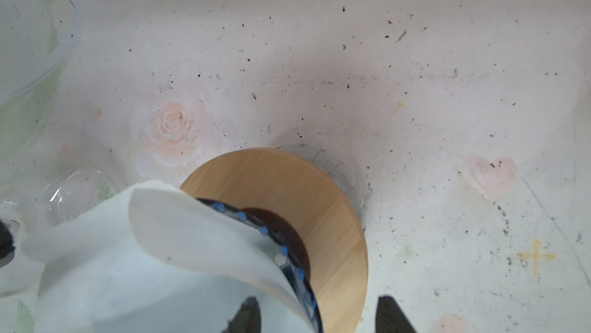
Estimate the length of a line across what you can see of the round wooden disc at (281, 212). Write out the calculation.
Physical span ≈ 10.1 cm
Opposite edges: (229, 153), (363, 305)
Span in the image = √((363 − 229)² + (305 − 153)²) = 203 px
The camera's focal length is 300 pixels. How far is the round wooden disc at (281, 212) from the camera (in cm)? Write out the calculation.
Distance from the camera = focal length × physical span ÷ span in the image = 300 × 10.1 ÷ 203 = 14.9 cm
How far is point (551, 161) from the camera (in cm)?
22.4
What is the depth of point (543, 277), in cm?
23.1
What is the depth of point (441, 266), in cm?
24.7
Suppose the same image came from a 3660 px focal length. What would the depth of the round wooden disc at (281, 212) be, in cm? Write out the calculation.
Distance from the camera = focal length × physical span ÷ span in the image = 3660 × 10.1 ÷ 203 = 182.1 cm
